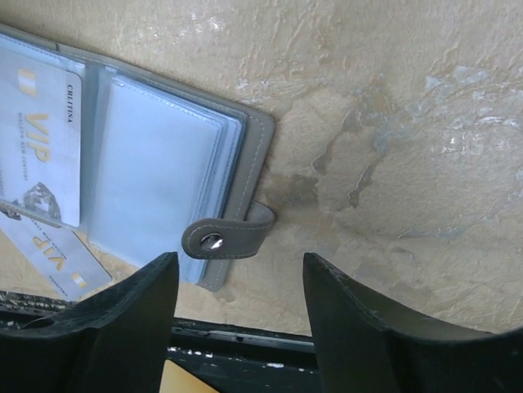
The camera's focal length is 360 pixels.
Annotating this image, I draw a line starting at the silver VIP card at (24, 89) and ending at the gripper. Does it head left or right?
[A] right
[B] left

[A] right

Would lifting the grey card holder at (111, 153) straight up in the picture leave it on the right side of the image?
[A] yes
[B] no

[B] no

